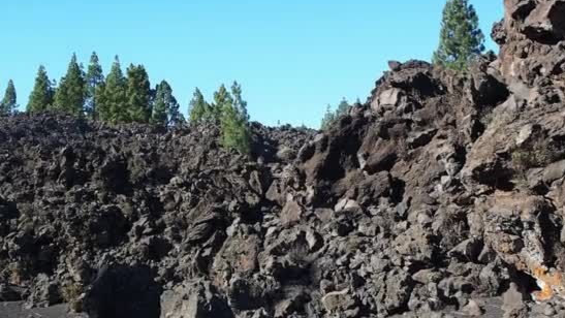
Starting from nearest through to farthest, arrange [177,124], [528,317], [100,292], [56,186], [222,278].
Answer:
[528,317] → [100,292] → [222,278] → [56,186] → [177,124]

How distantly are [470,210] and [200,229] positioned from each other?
1425 cm

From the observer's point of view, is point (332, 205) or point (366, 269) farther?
point (332, 205)

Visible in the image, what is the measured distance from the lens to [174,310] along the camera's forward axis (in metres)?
19.6

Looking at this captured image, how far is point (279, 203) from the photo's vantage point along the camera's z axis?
120ft

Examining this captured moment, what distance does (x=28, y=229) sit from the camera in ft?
123

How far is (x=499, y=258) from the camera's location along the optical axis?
78.1 feet

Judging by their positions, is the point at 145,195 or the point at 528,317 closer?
the point at 528,317

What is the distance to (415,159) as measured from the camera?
1273 inches

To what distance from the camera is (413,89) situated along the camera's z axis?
117ft

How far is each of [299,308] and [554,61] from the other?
47.9ft

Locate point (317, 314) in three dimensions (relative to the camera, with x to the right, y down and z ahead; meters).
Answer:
(1.37, 6.07, 25.22)

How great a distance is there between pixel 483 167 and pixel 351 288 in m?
6.95

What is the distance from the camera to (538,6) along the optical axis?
2824cm

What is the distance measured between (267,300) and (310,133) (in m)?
39.2

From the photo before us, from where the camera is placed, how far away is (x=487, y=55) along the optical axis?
33914 mm

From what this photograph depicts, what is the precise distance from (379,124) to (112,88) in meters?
53.4

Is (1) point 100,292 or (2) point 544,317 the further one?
(1) point 100,292

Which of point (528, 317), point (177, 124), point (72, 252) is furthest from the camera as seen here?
point (177, 124)

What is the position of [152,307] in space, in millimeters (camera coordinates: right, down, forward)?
(-4762, 5423, 23634)

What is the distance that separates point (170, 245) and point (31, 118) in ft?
133

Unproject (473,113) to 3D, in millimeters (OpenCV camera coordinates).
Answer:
(8379, -2015, 28428)

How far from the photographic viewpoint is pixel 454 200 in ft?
88.2
